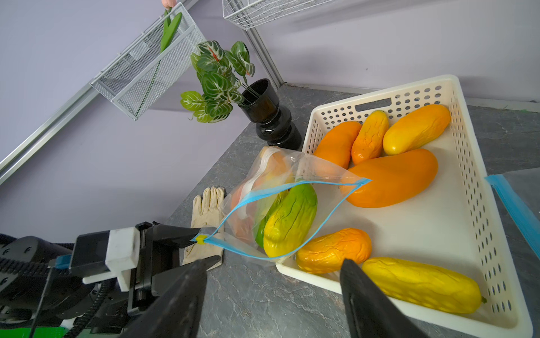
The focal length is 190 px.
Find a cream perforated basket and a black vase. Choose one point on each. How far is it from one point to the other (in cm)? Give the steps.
Cream perforated basket: pixel (443, 228), depth ≈ 27.0 cm
Black vase: pixel (276, 129), depth ≈ 46.6 cm
Offset in the image plane ≈ 28.6 cm
Depth offset = 46.6 - 27.0 = 19.6 cm
Total distance = √(offset in the image plane² + depth offset²) = √(28.6² + 19.6²) = 34.7 cm
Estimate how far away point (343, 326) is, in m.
0.275
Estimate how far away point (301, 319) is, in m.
0.306
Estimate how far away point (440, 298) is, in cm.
21.2
